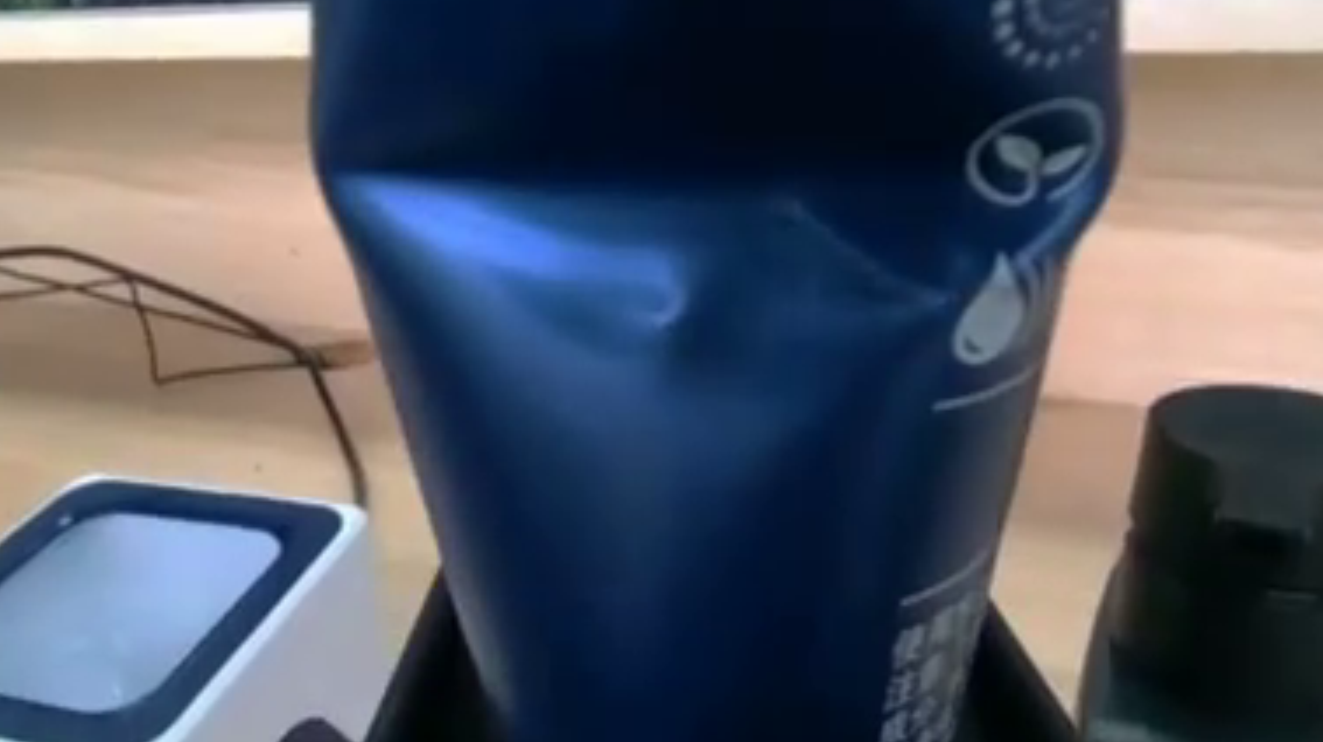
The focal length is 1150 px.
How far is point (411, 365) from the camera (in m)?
0.054
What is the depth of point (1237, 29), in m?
0.341
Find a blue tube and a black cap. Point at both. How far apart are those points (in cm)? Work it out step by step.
Blue tube: pixel (719, 85), depth ≈ 4.4 cm
Black cap: pixel (1279, 470), depth ≈ 12.3 cm
Offset across the image ≈ 7.0 cm
Depth offset = 12.3 − 4.4 = 7.9 cm
Straight-line distance = √(offset across the image² + depth offset²) = √(7.0² + 7.9²) = 10.6 cm
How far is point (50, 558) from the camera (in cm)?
27.9
